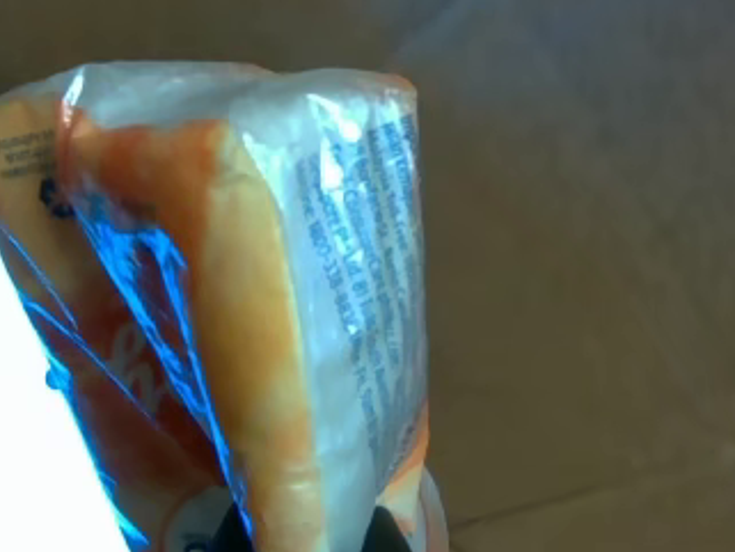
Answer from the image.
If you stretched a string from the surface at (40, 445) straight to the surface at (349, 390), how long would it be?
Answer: 2.7 inches
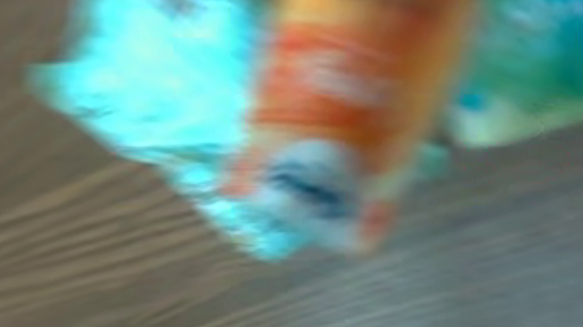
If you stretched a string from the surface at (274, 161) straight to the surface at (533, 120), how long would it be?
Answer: 3.1 inches
